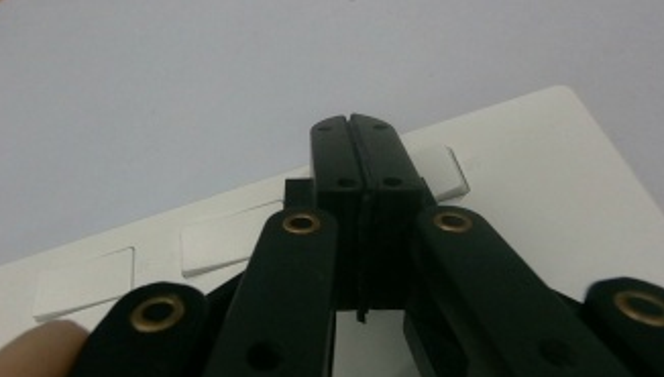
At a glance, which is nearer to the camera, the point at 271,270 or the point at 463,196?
the point at 271,270

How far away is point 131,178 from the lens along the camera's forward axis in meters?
0.17

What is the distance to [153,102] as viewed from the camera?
0.628 ft

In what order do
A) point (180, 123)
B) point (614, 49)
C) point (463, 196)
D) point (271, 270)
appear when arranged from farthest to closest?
point (180, 123) > point (614, 49) > point (463, 196) > point (271, 270)

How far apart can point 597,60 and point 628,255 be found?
79 millimetres

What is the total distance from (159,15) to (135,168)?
96 mm

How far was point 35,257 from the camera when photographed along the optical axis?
0.438 feet

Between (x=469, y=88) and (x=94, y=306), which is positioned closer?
(x=94, y=306)

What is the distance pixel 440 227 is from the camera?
77 millimetres

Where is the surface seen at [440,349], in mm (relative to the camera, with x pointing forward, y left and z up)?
(76, -18, -27)

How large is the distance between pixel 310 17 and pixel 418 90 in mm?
67

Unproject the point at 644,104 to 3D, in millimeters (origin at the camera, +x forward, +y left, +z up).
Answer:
(133, -93, 25)

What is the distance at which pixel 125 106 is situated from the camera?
19.5cm

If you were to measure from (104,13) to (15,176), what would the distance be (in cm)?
10.6

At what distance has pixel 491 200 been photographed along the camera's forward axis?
0.11 m

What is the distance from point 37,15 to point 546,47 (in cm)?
28.2

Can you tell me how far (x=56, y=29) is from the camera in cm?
24.6

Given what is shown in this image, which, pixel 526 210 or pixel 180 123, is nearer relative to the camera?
pixel 526 210

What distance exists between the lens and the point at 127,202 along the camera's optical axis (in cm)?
16.6

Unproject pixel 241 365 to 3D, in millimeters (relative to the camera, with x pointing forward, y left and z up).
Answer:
(51, 10, -20)

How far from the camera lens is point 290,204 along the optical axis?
0.302 feet

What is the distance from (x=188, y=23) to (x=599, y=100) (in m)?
0.18

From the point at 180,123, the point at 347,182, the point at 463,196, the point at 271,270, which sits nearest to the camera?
the point at 271,270
